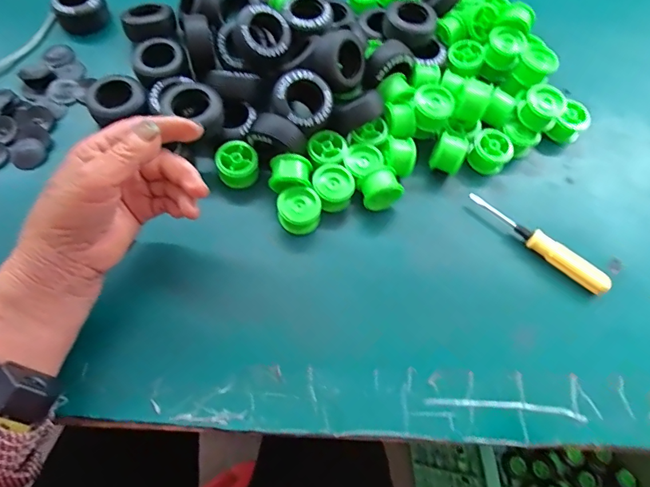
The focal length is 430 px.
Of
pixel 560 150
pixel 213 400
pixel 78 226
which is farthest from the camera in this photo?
pixel 560 150

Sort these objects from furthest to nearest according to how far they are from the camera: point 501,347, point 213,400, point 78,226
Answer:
point 501,347 → point 213,400 → point 78,226

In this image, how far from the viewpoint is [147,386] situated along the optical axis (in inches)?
11.76

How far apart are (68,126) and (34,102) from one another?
0.110 ft

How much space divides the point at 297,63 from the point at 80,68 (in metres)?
0.20

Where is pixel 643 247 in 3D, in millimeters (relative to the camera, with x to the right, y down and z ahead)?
(268, 3, 375)

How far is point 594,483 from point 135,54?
3.654ft

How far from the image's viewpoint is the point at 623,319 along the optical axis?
350mm

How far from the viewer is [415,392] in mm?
311

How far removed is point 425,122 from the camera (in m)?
0.37

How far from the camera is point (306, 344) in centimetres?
32.4

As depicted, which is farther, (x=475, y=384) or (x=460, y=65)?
(x=460, y=65)

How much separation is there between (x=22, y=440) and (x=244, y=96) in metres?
0.29

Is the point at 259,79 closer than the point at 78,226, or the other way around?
the point at 78,226

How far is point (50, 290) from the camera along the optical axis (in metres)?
0.26

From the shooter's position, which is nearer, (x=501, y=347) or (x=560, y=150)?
(x=501, y=347)

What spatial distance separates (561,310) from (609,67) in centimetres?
29.6

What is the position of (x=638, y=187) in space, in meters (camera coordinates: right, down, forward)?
(0.283, -0.051, 0.400)

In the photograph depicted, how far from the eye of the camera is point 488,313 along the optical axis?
0.35 m

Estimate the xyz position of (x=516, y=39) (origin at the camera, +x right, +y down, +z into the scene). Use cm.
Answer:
(17.7, -18.9, 40.8)

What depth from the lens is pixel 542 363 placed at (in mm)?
331

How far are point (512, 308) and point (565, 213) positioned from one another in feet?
0.35

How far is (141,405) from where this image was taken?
291 millimetres
